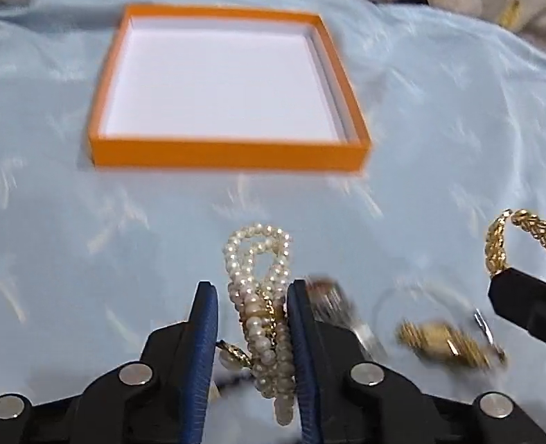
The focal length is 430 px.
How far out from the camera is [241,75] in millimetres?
399

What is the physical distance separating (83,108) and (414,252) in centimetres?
29.1

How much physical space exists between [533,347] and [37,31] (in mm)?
536

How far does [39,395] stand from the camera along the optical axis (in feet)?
0.56

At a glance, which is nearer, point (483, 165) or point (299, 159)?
point (299, 159)

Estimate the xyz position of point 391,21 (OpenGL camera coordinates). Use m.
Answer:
(0.153, 0.248, -0.479)

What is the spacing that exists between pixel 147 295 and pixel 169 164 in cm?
10.7

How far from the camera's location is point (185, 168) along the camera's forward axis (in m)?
0.30

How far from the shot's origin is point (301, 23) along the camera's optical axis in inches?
16.97

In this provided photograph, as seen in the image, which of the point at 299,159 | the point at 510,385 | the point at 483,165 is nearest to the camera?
the point at 510,385

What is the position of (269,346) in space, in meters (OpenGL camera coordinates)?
(-0.001, -0.036, -0.119)

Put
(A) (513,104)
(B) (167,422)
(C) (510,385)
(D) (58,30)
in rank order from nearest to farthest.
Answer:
(B) (167,422) → (C) (510,385) → (D) (58,30) → (A) (513,104)

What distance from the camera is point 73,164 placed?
28.5 cm

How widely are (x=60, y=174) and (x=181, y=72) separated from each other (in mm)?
171

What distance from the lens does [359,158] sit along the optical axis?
0.31 metres

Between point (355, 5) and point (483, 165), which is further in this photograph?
point (355, 5)

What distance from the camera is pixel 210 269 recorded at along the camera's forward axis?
0.794 feet

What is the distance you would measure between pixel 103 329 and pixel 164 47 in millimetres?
311

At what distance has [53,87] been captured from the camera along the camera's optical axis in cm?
35.2

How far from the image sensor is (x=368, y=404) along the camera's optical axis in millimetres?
73

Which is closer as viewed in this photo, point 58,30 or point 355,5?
point 58,30

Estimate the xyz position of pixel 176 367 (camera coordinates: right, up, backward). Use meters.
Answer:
(-0.019, -0.030, -0.082)

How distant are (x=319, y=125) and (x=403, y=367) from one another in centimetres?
21.6
